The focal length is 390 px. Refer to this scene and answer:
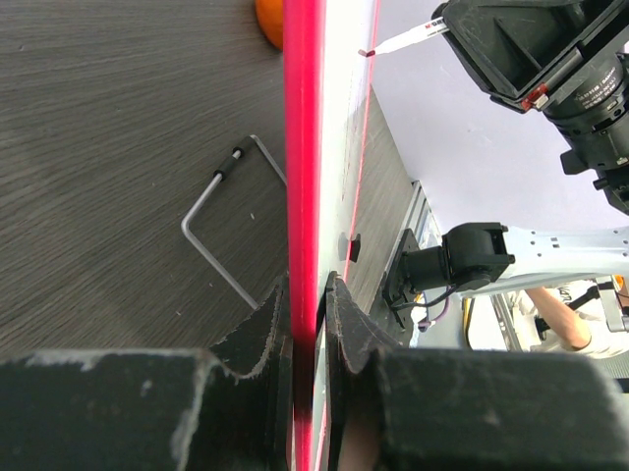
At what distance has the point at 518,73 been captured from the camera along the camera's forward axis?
0.278 metres

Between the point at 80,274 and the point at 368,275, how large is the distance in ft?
1.180

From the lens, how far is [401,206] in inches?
27.67

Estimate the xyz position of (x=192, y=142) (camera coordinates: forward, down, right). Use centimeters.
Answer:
(28.9, -7.1, -9.3)

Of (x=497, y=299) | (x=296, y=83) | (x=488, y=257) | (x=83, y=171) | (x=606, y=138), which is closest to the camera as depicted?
(x=296, y=83)

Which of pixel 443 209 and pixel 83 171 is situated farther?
pixel 443 209

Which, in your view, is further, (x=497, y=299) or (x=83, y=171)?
(x=497, y=299)

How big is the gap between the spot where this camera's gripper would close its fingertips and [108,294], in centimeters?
12.3

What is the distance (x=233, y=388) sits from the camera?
0.124ft

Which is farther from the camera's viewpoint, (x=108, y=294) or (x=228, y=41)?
(x=228, y=41)

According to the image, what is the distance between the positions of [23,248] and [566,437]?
0.216 metres

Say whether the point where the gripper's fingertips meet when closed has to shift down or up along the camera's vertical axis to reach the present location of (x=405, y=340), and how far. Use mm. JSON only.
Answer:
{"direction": "down", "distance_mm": 128}

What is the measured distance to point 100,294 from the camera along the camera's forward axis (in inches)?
8.00

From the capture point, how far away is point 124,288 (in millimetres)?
215

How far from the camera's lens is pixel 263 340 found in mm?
84

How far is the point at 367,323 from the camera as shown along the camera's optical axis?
0.096m

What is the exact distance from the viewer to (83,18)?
0.773ft

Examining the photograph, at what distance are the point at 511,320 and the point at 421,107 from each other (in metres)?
0.909

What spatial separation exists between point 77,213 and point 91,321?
0.189 feet

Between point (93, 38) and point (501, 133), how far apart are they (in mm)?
702

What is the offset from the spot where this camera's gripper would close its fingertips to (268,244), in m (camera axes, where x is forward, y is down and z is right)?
(0.189, -0.012, -0.037)

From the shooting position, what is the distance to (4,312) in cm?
16.6

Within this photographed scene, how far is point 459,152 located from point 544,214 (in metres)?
0.216

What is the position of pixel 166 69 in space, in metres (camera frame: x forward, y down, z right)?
(0.286, -0.126, -0.111)

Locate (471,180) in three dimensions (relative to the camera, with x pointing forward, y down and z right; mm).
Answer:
(795, -119, 322)

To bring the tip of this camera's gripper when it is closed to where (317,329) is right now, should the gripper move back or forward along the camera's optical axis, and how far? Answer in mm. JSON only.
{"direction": "back", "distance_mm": 48}

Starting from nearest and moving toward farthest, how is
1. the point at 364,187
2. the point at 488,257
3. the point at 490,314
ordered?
1. the point at 488,257
2. the point at 364,187
3. the point at 490,314
